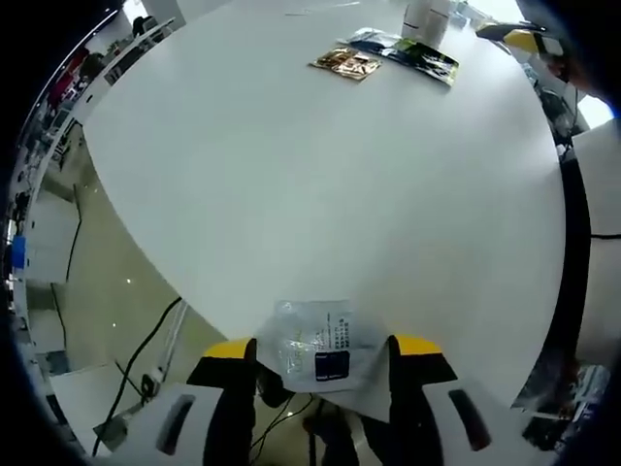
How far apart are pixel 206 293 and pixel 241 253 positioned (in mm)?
40

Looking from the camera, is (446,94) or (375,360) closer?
(375,360)

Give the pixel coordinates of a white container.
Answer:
(427, 19)

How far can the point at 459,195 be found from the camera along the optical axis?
0.14 metres

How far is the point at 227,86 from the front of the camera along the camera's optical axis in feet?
0.51

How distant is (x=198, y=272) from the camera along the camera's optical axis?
5.06 inches

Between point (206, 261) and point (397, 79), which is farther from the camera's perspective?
point (397, 79)

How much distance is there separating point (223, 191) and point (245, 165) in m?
0.03

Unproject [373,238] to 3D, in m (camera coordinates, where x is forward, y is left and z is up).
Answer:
(0.131, -0.035, 0.005)

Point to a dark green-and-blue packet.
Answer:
[409, 53]

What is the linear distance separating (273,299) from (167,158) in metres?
0.17

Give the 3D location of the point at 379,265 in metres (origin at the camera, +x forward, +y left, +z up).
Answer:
(0.128, -0.039, -0.012)

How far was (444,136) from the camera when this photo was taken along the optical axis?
144 millimetres

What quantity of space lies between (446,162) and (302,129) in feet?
0.41

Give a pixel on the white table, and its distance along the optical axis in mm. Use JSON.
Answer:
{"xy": [321, 184], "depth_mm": 136}

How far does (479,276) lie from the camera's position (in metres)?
0.13

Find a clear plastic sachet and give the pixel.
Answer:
(316, 347)

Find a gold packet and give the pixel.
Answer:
(345, 63)

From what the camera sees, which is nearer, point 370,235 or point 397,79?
point 370,235

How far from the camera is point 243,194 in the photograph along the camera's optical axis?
136mm

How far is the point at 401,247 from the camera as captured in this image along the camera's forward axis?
0.13 meters

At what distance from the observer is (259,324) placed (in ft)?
0.40
